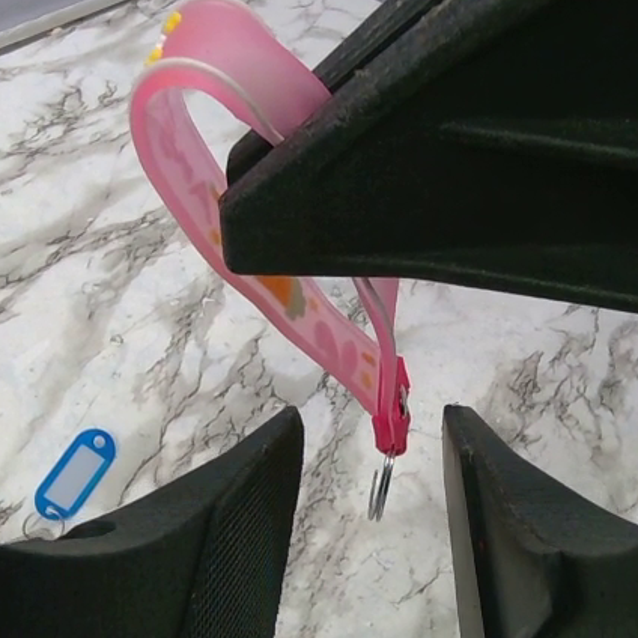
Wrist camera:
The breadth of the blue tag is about 2.1 centimeters.
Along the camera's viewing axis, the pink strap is 7.1 centimeters out.
